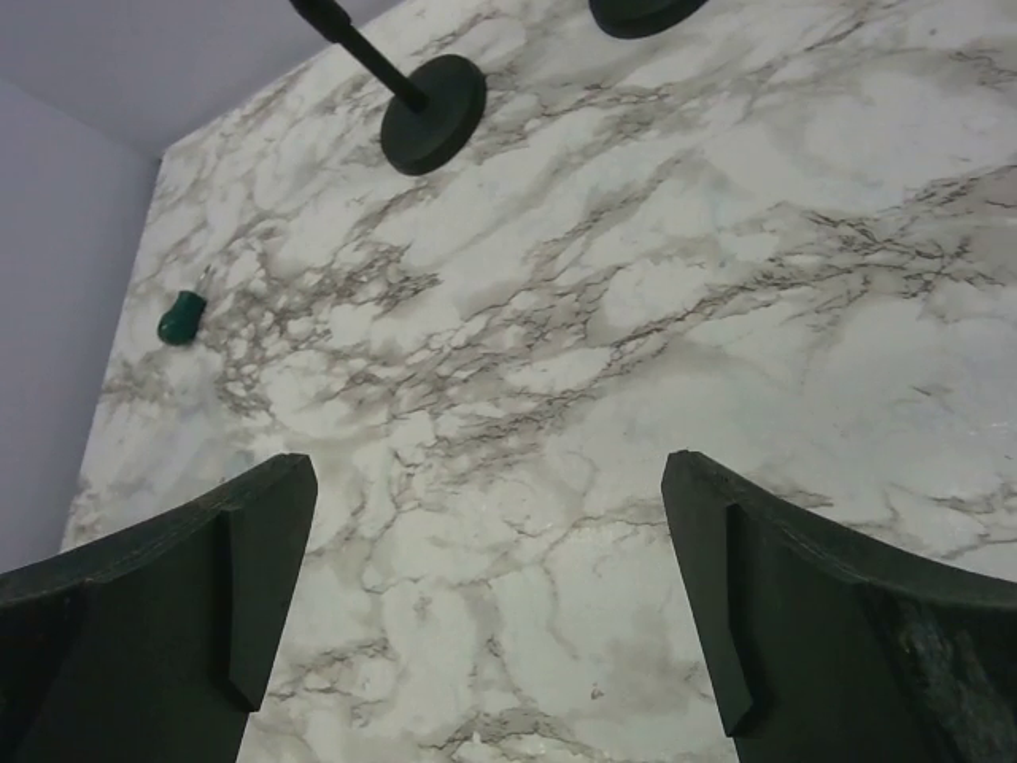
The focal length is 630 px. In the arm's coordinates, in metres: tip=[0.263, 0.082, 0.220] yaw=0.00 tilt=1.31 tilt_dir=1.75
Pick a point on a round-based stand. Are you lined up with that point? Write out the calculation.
Round-based stand: pixel (425, 139)
Going straight down, the gripper lands at: (731, 552)
Error right in the picture ≈ -0.195 m
Error up in the picture ≈ 0.345 m
Picture right, in the arm's axes = (cos(yaw), sin(yaw)) = (cos(0.00), sin(0.00)) = (1.000, 0.000)
Picture up, in the arm's axes = (-sin(yaw), cos(yaw)) = (0.000, 1.000)
Move = error right × picture right + error up × picture up = -0.195 × (1.000, 0.000) + 0.345 × (0.000, 1.000) = (-0.195, 0.345) m
Goal = tip + move = (0.263, 0.082) + (-0.195, 0.345) = (0.068, 0.427) m
Length of the move = √((-0.195)² + 0.345²) = 0.396 m
Lined up (within 0.02 m)? 0.396 ≥ 0.02, so no
